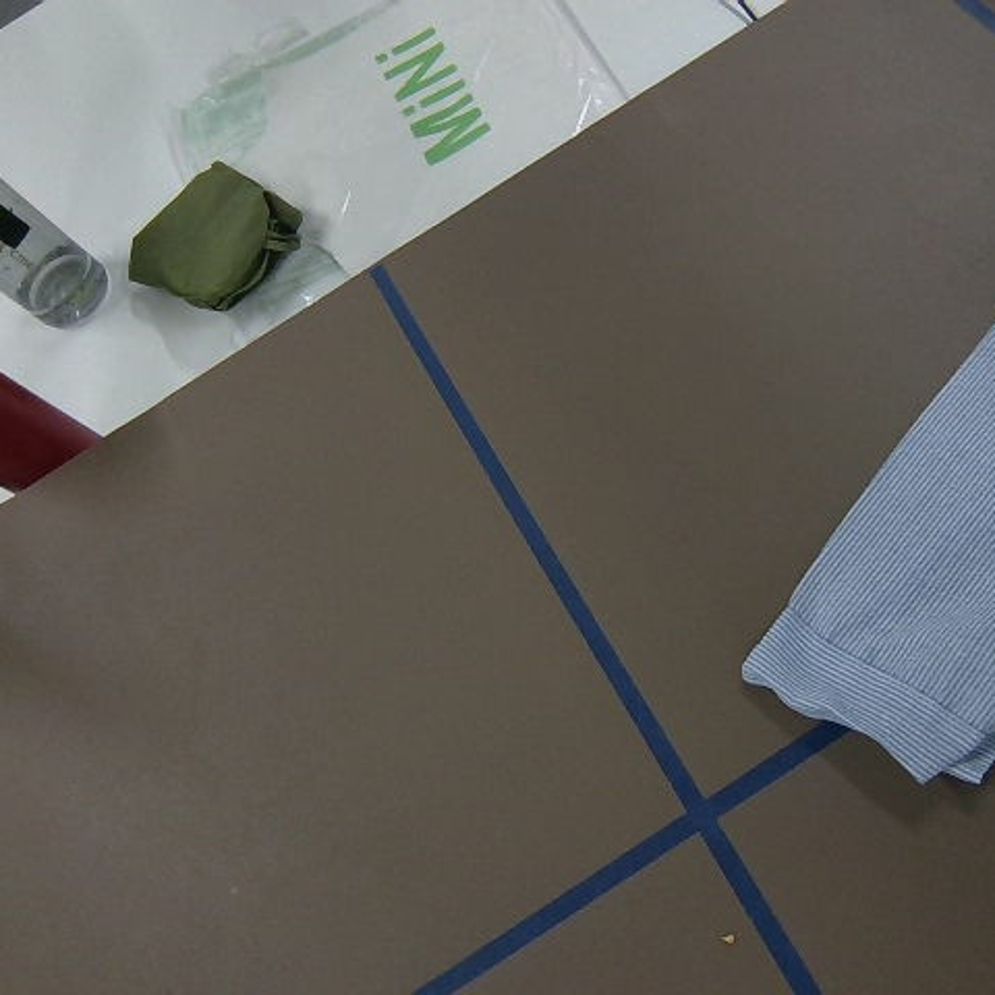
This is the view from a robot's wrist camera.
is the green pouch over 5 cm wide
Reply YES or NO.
YES
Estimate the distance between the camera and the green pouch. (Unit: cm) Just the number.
74.5
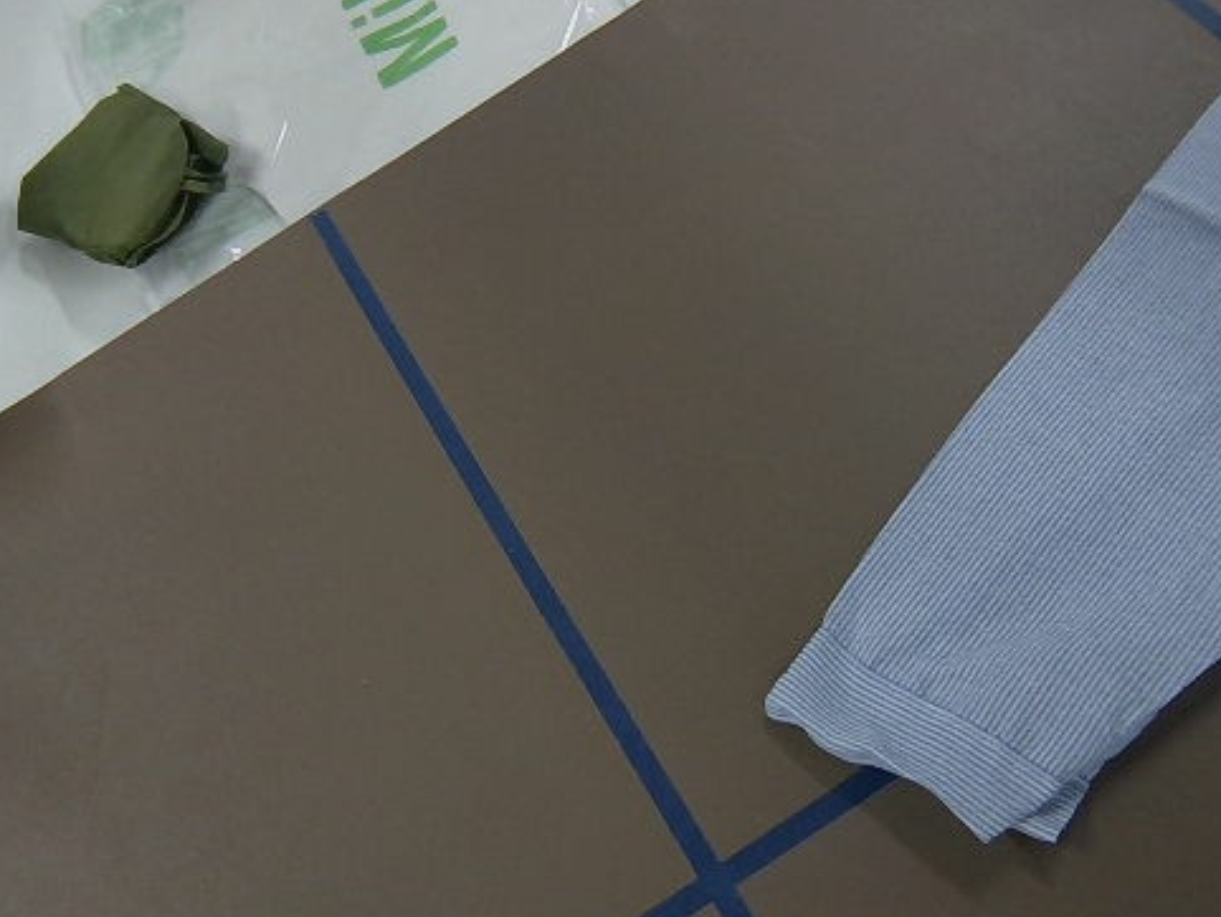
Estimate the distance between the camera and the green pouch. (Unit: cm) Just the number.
74.2
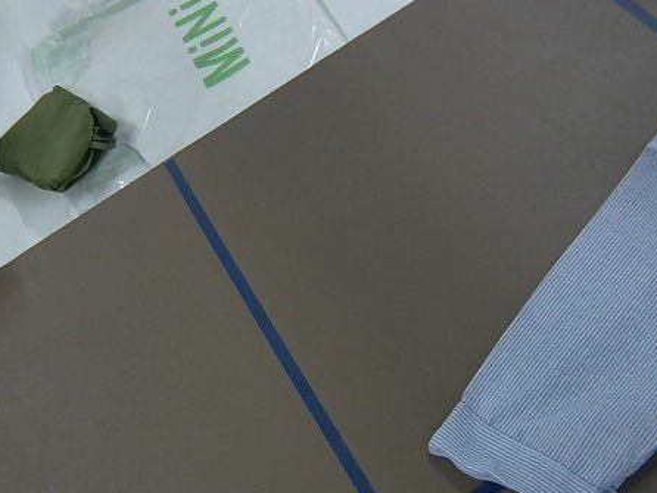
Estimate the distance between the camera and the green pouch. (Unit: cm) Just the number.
74.7
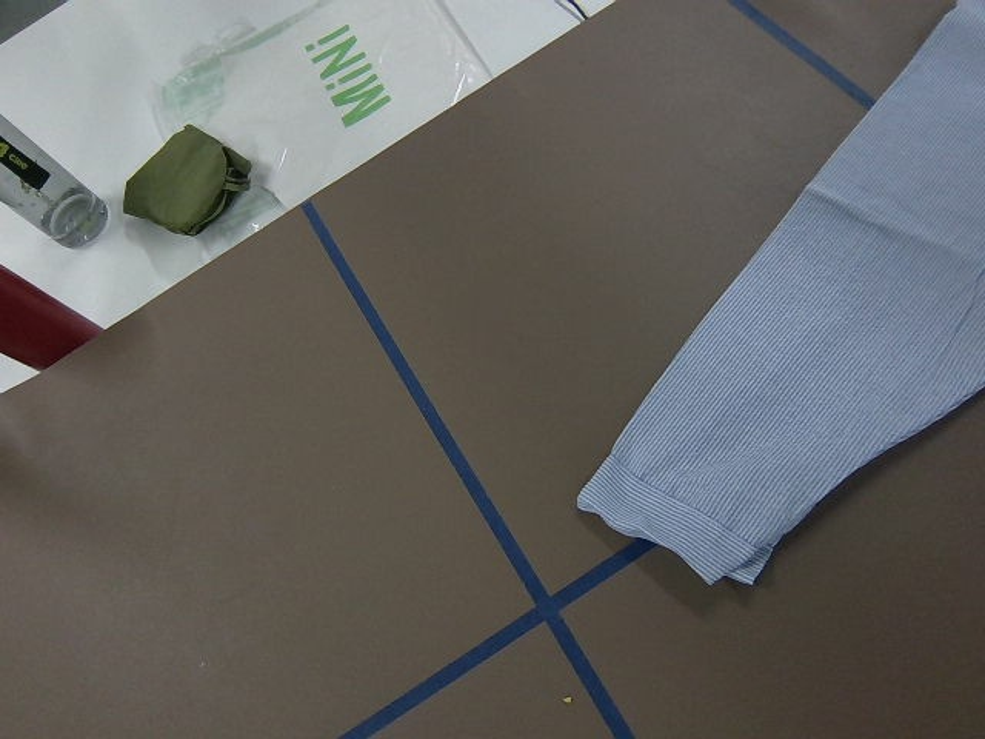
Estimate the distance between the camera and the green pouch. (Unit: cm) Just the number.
74.7
